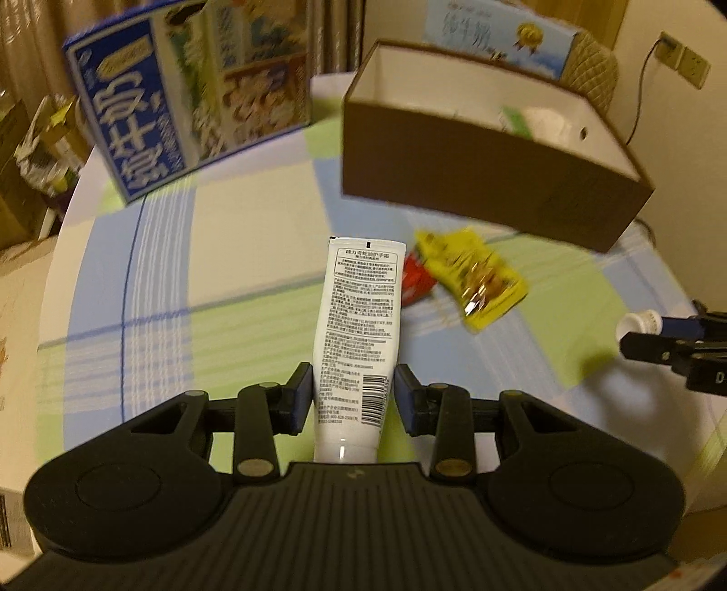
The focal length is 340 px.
Q: How distant is the white tube near (359, 313) from the checked tablecloth near (255, 254)?
A: ~7.2 inches
Q: Can you tell how far the checked tablecloth near (255, 254) is from the camera?
A: ~12.5 inches
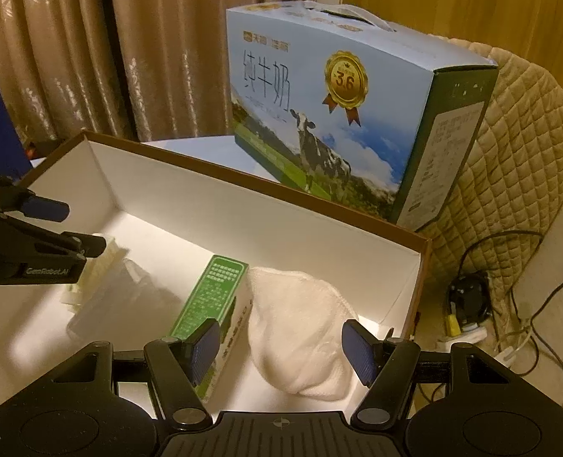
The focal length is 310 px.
Q: How distant is the white cloth near (298, 329) from the green carton near (210, 308)?
A: ~2.5 inches
Q: Can you tell how far the milk case near (442, 169) is from the camera?
A: ~10.0 inches
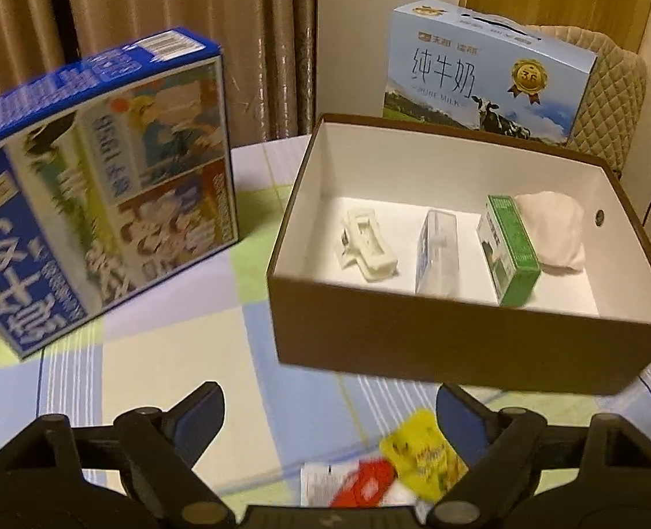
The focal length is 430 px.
Q: How distant is the red-and-white packet near (359, 488) from the green carton near (509, 250)?
A: ~10.6 inches
Q: Can you tell how far the spot at (211, 309) is from the camera?
A: ~16.3 inches
